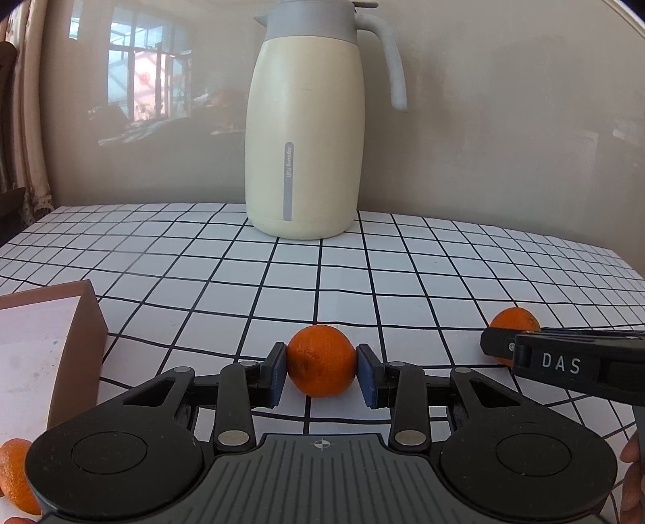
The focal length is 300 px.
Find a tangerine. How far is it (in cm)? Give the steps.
Position in the image: (321, 360)
Endpoints: (322, 324), (322, 398)
Span in the image = 398 - 324 = 74 px
True span ≈ 3.6 cm
Depth = focal length × true span / span in the image = 300 × 3.6 / 74 = 14.6 cm
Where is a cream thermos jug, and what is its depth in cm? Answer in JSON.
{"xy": [304, 132], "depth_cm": 25.7}
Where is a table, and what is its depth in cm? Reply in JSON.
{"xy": [403, 266], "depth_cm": 28.6}
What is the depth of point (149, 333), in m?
0.187
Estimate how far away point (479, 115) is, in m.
0.348
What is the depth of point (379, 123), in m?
0.370
